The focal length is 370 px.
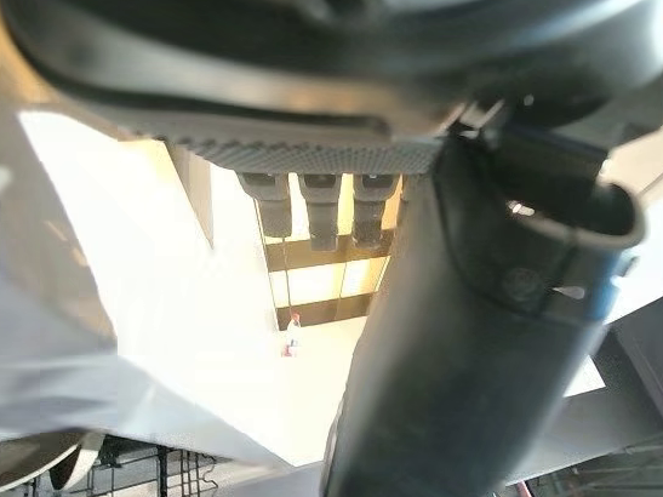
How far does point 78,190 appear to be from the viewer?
112 mm

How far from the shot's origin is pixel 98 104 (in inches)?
2.34

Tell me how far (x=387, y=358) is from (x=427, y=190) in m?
0.03

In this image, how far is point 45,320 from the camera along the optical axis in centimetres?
10.3

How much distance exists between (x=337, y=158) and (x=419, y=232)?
0.87 inches

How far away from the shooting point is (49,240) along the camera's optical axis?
0.10m

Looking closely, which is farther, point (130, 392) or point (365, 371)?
point (130, 392)

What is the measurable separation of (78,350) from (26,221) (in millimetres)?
48

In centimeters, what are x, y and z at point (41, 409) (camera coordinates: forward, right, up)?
(15.1, -11.2, -6.3)

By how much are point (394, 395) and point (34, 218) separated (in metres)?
0.09

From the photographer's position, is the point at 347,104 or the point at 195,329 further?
the point at 195,329

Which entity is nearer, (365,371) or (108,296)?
(365,371)

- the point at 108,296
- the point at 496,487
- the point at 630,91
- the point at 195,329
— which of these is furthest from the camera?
the point at 195,329

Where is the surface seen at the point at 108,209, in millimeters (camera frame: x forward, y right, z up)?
(131, -73, 12)

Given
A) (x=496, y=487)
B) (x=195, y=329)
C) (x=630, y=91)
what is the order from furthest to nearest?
(x=195, y=329) > (x=496, y=487) > (x=630, y=91)

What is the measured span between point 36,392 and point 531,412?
159 millimetres

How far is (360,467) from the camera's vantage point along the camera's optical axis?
8.5cm

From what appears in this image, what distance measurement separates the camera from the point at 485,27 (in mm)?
46

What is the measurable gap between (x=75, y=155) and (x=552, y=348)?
0.13m

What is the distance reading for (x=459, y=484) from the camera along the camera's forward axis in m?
0.08

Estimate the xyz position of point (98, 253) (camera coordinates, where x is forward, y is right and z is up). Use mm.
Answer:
(118, -69, -2)

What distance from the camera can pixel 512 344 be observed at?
58 millimetres

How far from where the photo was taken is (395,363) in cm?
7.0
